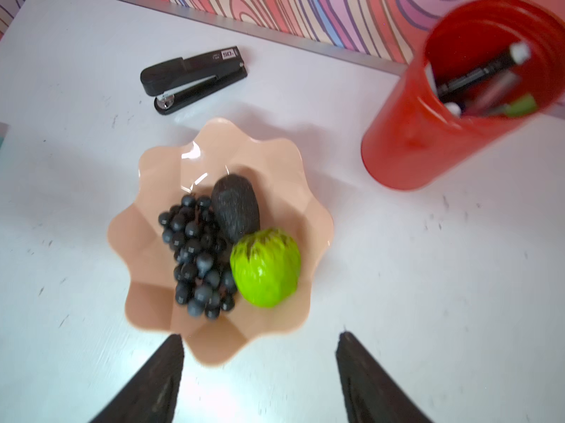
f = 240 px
Q1. Suppose a lens blur is added that grows stronger with distance from the camera. Which of the black stapler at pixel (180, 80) or the red cup would be more blurred?
A1. The black stapler.

Q2. The gripper is over the black stapler and must go to the lime-green round fruit at pixel (265, 263). Which way across the image should it move, right or left?
A2. Right.

Q3. If you scanned the image starting at its right edge, which would you reach last, the red cup or the black stapler?
A3. The black stapler.

Q4. Which of the gripper's sides, left or right, faces away from the red cup from the wrist camera's view?
A4. Left.

Q5. Suppose a radar at the camera lens pinged once. Would the echo off the lime-green round fruit at pixel (265, 263) arrive before the echo off the black stapler?
A5. Yes.

